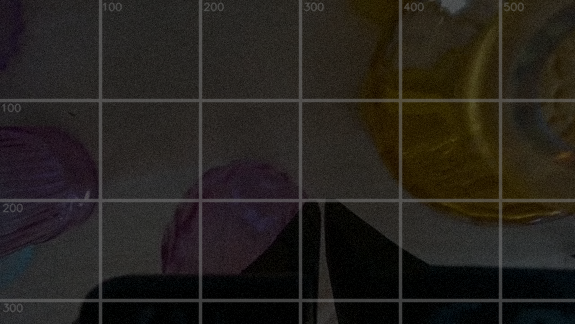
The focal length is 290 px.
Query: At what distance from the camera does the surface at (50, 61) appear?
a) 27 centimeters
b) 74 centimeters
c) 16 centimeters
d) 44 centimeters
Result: c) 16 centimeters
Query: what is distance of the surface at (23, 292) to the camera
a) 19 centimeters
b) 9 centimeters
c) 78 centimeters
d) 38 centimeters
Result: a) 19 centimeters
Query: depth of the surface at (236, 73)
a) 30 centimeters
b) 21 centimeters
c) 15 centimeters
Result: c) 15 centimeters
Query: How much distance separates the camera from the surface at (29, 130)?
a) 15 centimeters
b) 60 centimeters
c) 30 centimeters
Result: a) 15 centimeters
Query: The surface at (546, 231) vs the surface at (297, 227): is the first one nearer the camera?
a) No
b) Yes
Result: a) No
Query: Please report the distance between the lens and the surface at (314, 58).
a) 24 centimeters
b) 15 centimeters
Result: b) 15 centimeters
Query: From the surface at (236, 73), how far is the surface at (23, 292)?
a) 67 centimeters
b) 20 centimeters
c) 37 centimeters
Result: b) 20 centimeters
